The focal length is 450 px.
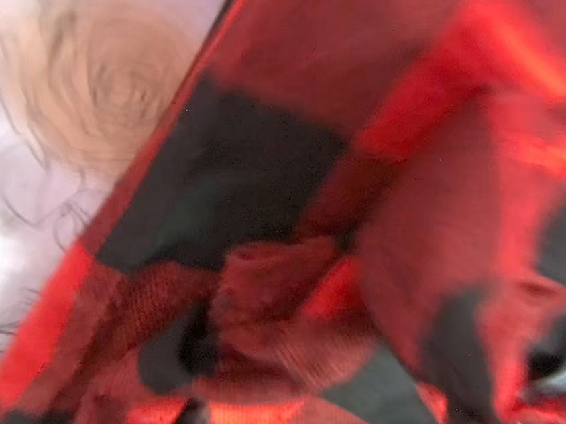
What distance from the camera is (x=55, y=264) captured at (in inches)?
4.55

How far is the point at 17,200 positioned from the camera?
4.14 inches

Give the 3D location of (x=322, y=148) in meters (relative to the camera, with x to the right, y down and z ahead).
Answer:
(0.009, -0.014, 0.099)

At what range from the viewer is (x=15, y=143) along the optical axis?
0.10 meters

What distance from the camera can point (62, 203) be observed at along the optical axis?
0.11 m

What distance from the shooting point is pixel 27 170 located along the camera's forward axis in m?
0.10

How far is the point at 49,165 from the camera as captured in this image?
0.10m

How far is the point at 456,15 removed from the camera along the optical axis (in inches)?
3.65

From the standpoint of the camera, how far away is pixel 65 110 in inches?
3.87

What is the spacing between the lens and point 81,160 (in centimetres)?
10.5
